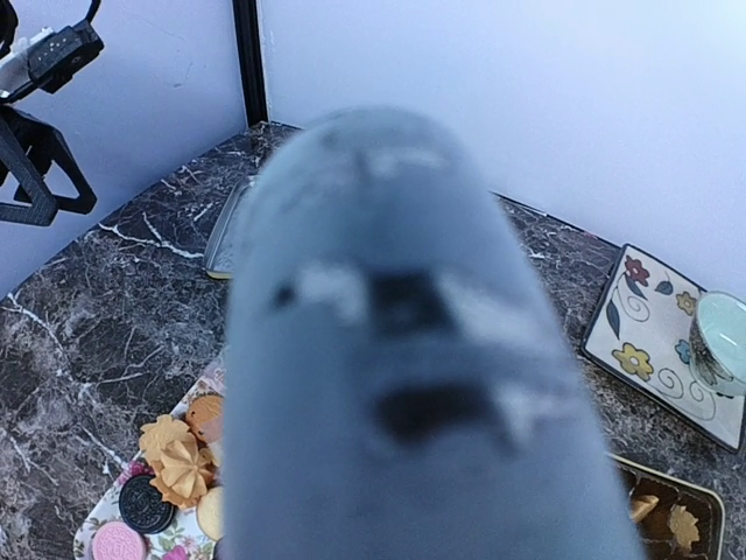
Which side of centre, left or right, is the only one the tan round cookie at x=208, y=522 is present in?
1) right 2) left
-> 2)
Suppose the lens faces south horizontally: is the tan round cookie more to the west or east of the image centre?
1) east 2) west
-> 1)
